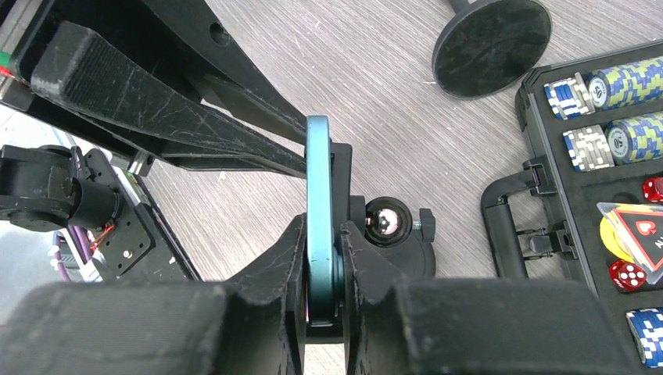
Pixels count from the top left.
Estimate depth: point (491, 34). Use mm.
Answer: 320 mm.
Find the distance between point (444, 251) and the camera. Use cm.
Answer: 35.8 cm.
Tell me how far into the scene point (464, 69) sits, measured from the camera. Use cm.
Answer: 35.2 cm.
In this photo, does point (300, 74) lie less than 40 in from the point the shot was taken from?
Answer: Yes.
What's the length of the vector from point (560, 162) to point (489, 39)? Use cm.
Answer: 13.4 cm.
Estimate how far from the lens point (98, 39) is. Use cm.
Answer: 9.6 cm.
